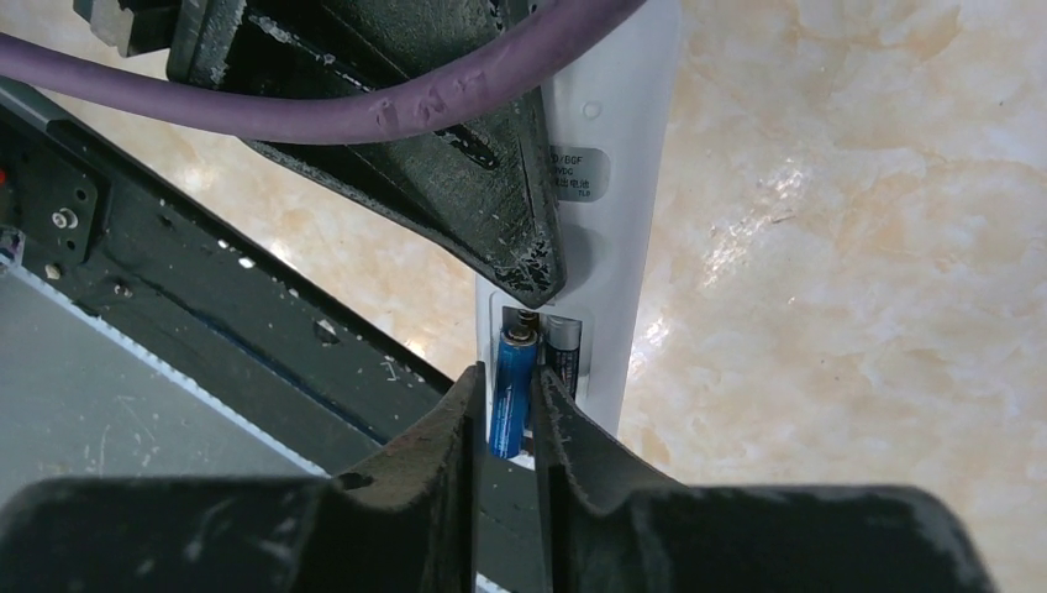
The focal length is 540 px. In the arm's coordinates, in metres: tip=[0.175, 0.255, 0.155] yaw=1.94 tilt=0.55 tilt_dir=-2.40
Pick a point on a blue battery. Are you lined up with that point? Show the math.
Blue battery: at (517, 345)
Where the gripper would land: (509, 373)
Offset right in the picture ≈ 0.005 m
Offset up in the picture ≈ 0.012 m
Picture right, in the arm's axes = (cos(yaw), sin(yaw)) = (cos(1.94), sin(1.94)) = (-0.361, 0.933)
Picture up, in the arm's axes = (-sin(yaw), cos(yaw)) = (-0.933, -0.361)
Move = offset right · picture right + offset up · picture up = 0.005 · (-0.361, 0.933) + 0.012 · (-0.933, -0.361) = (-0.013, 0.000) m
Goal = tip + move = (0.175, 0.255) + (-0.013, 0.000) = (0.162, 0.255) m
Length of the move = √((-0.013)² + 0.000²) = 0.013 m
Lined up (within 0.02 m)? 0.013 < 0.02, so yes
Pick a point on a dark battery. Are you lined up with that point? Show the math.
Dark battery: at (561, 328)
Where the gripper would land: (509, 373)
Offset right in the picture ≈ 0.015 m
Offset up in the picture ≈ 0.017 m
Picture right, in the arm's axes = (cos(yaw), sin(yaw)) = (cos(1.94), sin(1.94)) = (-0.361, 0.933)
Picture up, in the arm's axes = (-sin(yaw), cos(yaw)) = (-0.933, -0.361)
Move = offset right · picture right + offset up · picture up = 0.015 · (-0.361, 0.933) + 0.017 · (-0.933, -0.361) = (-0.021, 0.008) m
Goal = tip + move = (0.175, 0.255) + (-0.021, 0.008) = (0.154, 0.263) m
Length of the move = √((-0.021)² + 0.008²) = 0.022 m
Lined up (within 0.02 m)? 0.022 ≥ 0.02, so no
